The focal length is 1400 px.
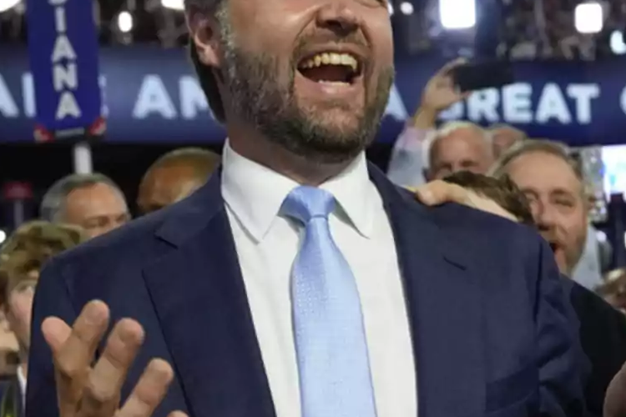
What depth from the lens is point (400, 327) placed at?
1562 mm

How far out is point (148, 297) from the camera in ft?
5.10

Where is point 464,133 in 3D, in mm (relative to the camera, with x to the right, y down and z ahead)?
(418, -209, 3856)

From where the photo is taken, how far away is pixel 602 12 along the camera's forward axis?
40.6 feet

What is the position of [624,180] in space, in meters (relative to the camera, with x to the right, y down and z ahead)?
(2.77, -0.25, 12.43)

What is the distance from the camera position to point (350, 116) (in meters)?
1.59

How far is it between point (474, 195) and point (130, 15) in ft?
32.2

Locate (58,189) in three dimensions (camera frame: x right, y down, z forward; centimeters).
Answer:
(-71, -5, 387)

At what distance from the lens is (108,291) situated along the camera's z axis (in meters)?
1.54

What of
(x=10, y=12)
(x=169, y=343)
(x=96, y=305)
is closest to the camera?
(x=96, y=305)

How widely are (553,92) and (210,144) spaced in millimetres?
3074

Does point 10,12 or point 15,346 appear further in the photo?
point 10,12

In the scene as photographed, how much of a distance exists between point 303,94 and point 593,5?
1113cm

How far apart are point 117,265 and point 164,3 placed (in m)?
10.4

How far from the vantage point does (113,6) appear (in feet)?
39.0

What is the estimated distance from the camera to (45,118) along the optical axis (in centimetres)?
606

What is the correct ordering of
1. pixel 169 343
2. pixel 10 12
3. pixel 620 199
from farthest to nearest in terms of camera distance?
pixel 10 12 > pixel 620 199 > pixel 169 343

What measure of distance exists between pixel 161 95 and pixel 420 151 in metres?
8.05

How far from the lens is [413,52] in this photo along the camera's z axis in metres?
12.0

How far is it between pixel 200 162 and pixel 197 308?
2.25 meters

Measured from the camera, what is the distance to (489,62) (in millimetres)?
4705

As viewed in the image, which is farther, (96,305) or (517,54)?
(517,54)

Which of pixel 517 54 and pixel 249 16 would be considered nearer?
pixel 249 16
